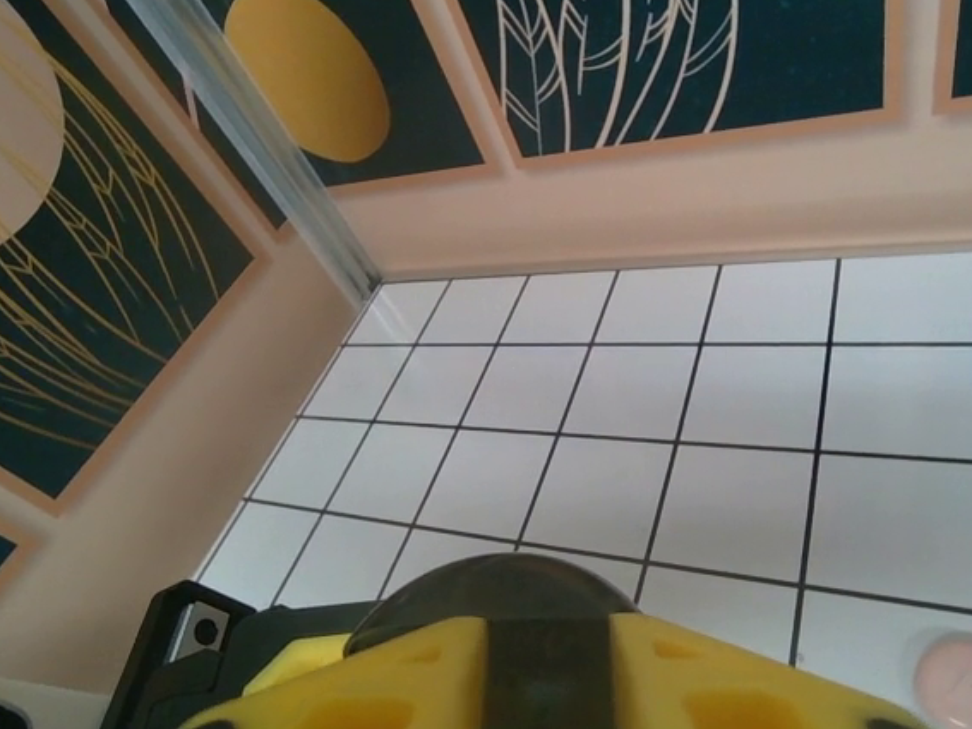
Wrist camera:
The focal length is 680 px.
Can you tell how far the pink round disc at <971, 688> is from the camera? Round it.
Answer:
approximately 33 cm
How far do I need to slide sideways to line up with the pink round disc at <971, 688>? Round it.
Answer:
right by 22 cm
